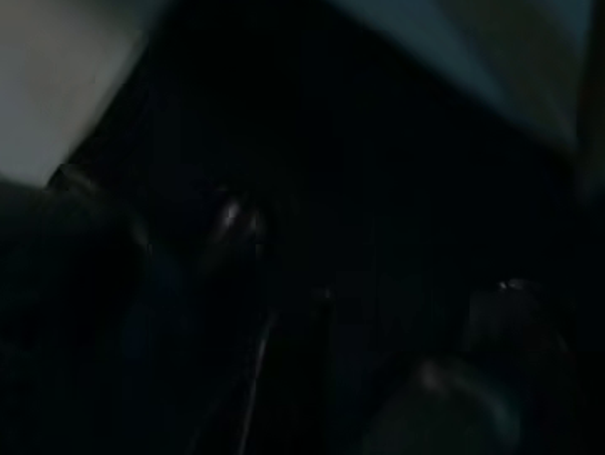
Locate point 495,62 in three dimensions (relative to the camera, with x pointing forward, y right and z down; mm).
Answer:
(664, 196, -167)

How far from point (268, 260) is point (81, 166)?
257mm

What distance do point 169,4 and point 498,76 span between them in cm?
39.2

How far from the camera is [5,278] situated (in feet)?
1.10

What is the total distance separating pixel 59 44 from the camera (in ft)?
2.74

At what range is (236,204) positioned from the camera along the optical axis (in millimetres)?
731

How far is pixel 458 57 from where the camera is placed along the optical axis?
2.217ft

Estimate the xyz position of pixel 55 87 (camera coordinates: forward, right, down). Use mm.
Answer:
(830, -293, -168)

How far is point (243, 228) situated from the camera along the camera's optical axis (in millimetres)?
720

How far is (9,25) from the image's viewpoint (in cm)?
86.2

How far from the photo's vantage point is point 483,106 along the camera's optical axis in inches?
26.20

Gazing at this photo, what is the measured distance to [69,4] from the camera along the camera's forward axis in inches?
33.03

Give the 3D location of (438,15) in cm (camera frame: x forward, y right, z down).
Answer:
(68.5, 14.2, -22.0)

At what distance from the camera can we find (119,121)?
794mm
